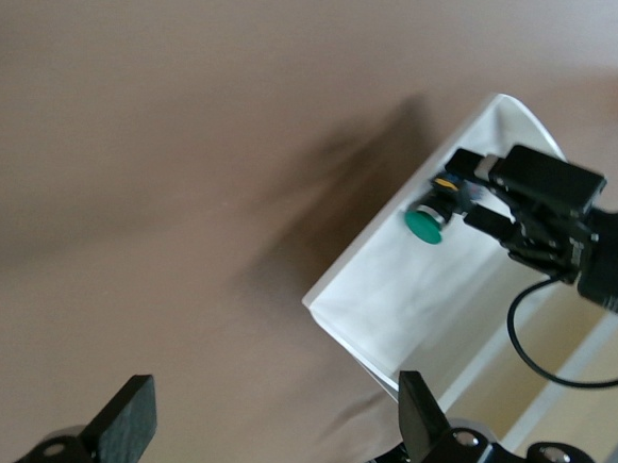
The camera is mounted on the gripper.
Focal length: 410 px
Q: I want to know the distance between the gripper fingertips and the small green-capped push button at (427, 225).
[A] 0.128 m
[B] 0.231 m
[C] 0.071 m
[D] 0.040 m
A: B
